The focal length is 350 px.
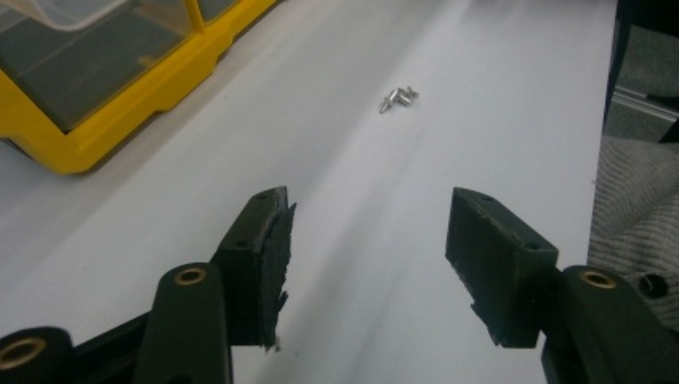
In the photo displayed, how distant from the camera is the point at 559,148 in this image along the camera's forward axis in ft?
0.835

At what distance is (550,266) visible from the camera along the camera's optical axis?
0.236 ft

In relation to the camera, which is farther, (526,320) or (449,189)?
(449,189)

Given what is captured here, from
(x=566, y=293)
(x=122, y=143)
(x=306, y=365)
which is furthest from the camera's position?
(x=122, y=143)

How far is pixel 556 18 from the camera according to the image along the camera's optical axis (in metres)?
0.339

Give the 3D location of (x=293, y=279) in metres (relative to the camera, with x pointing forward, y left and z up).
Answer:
(0.198, 0.026, -0.049)

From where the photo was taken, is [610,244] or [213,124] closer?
[213,124]

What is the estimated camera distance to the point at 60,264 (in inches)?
7.69

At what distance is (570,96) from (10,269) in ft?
1.321

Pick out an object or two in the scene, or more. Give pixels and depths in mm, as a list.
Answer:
- grey sleeve (633, 199): 315 mm

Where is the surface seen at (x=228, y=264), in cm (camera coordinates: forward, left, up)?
(7.1, 2.3, -1.5)

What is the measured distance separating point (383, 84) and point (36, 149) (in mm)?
229

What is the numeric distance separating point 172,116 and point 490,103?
24.4 centimetres

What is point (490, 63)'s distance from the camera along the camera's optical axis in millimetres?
299

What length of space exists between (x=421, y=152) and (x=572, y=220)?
106 millimetres

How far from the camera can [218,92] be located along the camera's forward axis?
267 millimetres

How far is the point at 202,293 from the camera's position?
0.062m

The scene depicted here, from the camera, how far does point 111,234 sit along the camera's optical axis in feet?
0.676
